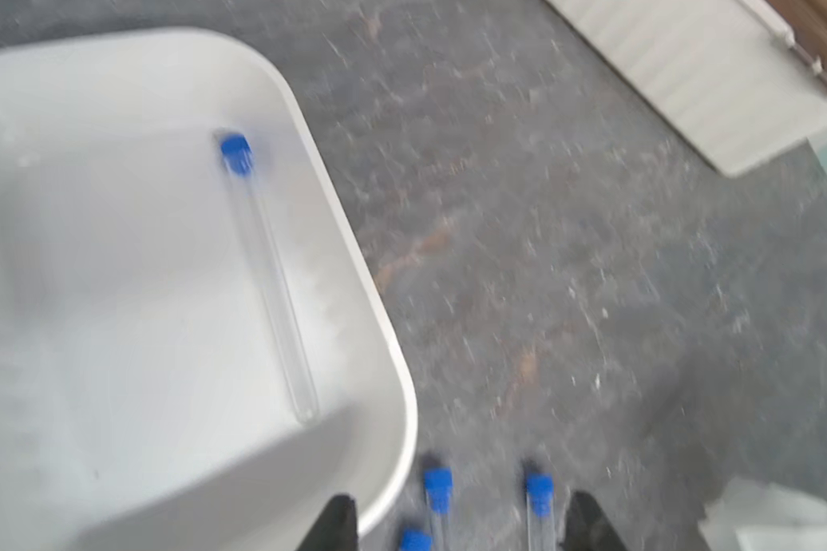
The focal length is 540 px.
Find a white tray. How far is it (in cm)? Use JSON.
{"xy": [142, 477], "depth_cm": 25.2}
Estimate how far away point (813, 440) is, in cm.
42.2
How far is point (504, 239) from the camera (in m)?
0.383
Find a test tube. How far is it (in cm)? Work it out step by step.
Pixel: (243, 174)
Edge pixels: (231, 132), (305, 423)
Size in the image = √((305 - 231)² + (423 - 132)²) = 300 px
Actual size ≈ 16.3 cm
Distance from the camera = focal length × actual size / size in the image = 540 × 16.3 / 300 = 29.3 cm
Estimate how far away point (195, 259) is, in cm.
29.7
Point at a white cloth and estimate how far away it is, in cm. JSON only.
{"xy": [781, 544], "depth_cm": 26.1}
